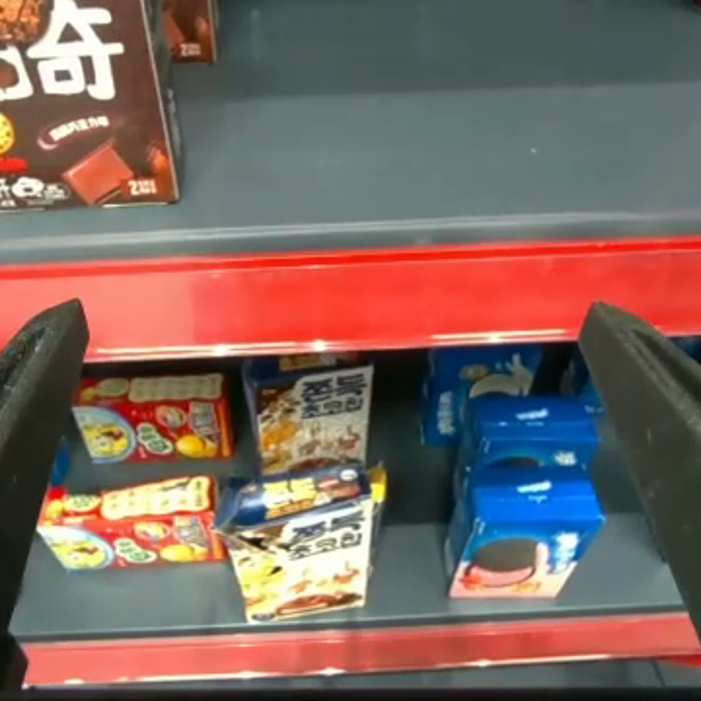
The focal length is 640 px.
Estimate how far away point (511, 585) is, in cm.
52.1
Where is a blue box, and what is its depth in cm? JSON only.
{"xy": [528, 515], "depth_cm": 46.0}
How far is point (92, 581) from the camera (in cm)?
53.8
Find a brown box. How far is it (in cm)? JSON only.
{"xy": [39, 71], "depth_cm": 21.9}
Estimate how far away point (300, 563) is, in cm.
47.1
